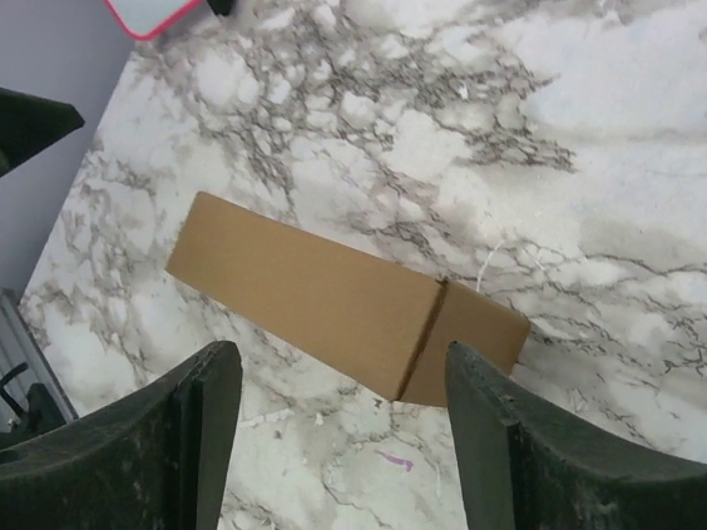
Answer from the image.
In the gripper's forward direction, the gap from the tips to the box seen at (374, 317) measures 0.050 m.
Compared with the jaws, the box seen at (374, 317) is off to the right.
